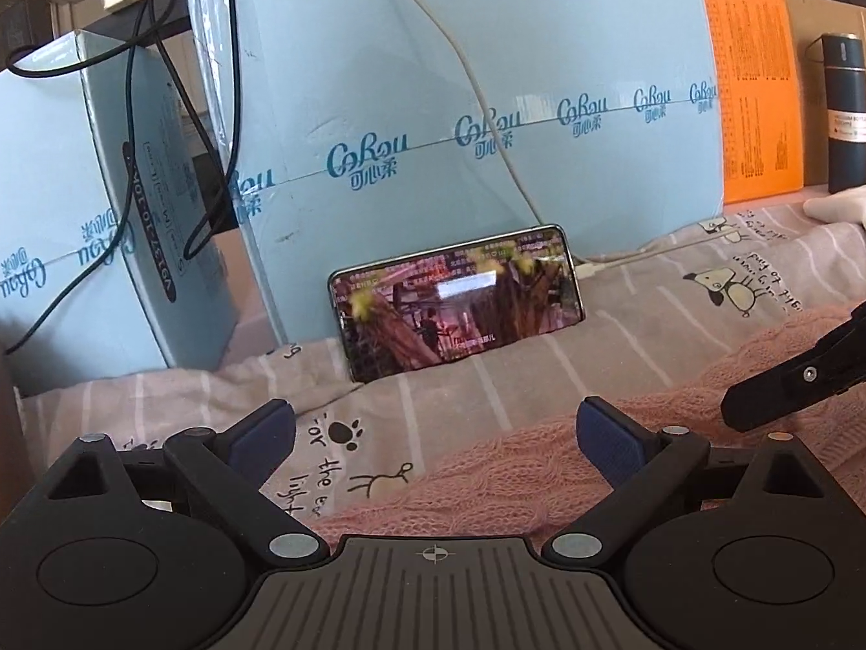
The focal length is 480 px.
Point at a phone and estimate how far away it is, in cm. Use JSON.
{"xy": [443, 304], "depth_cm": 29.6}
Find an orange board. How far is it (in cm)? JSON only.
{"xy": [759, 97], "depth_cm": 46.2}
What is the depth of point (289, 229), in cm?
27.3
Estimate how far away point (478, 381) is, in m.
0.263
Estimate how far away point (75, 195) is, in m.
0.232
